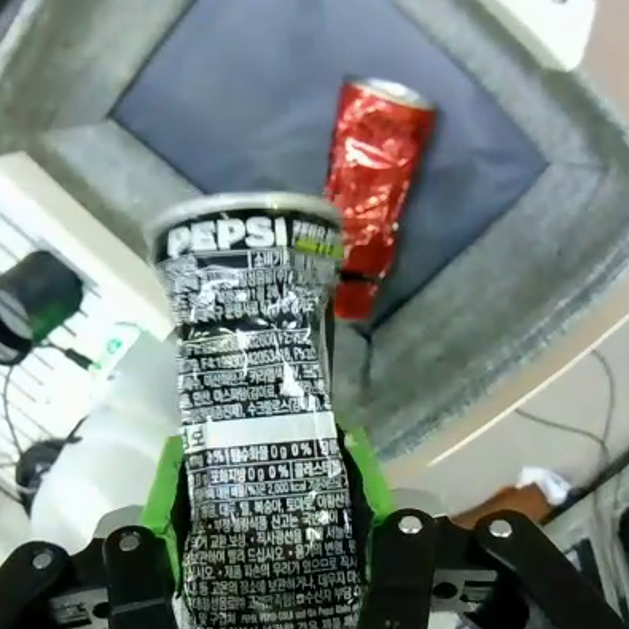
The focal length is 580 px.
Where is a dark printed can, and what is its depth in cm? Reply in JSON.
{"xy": [247, 261], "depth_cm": 13.5}
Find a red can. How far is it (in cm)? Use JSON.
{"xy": [384, 121], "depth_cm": 28.8}
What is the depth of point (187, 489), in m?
0.129
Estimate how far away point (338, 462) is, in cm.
12.3
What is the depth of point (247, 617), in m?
0.118
